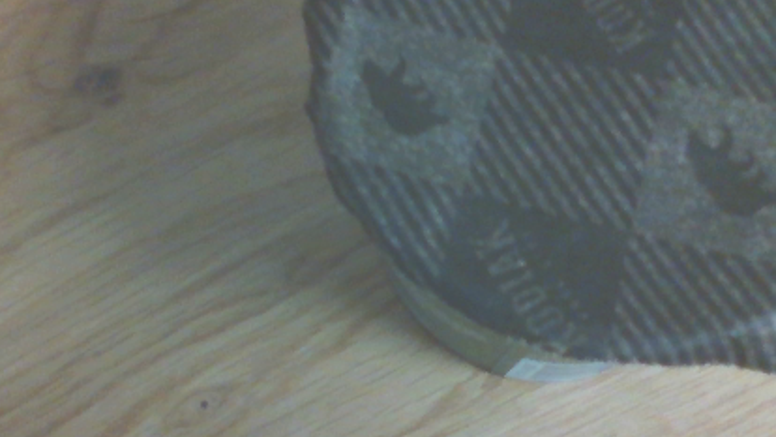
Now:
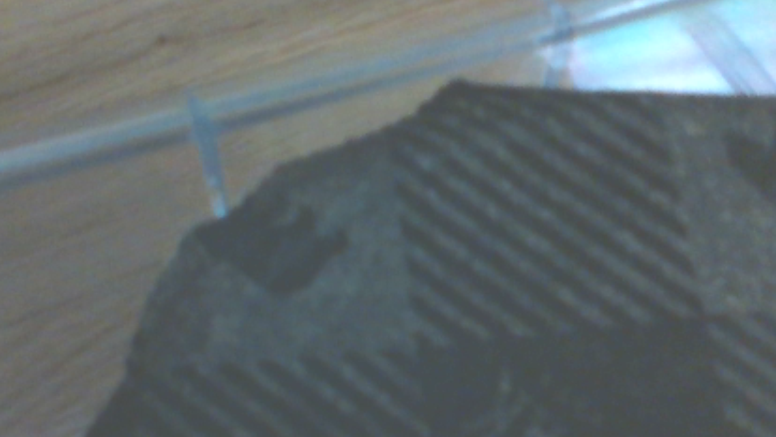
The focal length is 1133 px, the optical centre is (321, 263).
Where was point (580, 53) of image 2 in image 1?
out of view
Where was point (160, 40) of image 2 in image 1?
out of view
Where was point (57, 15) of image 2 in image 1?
out of view
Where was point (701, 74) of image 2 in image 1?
out of view
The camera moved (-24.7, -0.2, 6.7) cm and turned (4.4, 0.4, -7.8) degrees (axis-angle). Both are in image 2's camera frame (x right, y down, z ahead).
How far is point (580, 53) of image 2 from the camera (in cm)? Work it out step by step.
Match in image 1: out of view, so can't triangulate
Depth ≈ 20.7 cm
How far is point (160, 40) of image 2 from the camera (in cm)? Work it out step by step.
Match in image 1: out of view, so can't triangulate
Depth ≈ 20.4 cm
